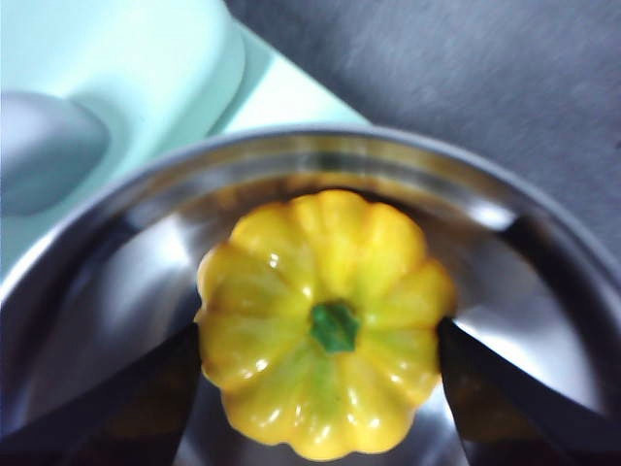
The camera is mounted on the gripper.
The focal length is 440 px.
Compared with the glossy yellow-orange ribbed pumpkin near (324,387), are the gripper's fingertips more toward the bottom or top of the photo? Top.
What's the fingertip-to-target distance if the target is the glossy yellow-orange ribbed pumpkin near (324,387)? 1.4 cm.
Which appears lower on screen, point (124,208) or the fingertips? The fingertips.
